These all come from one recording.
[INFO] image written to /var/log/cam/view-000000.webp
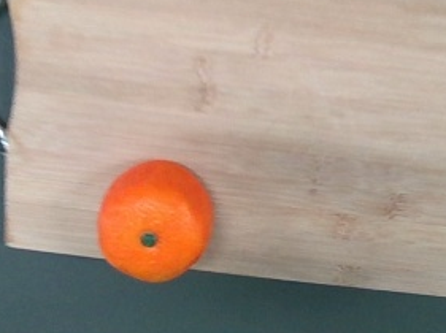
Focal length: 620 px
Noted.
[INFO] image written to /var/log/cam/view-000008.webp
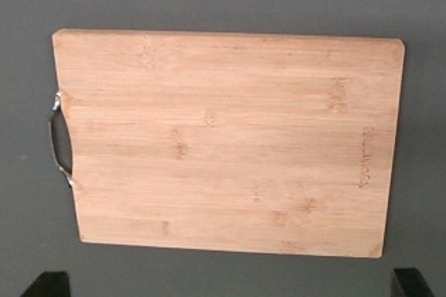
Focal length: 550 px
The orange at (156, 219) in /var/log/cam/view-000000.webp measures 2.6 in across.
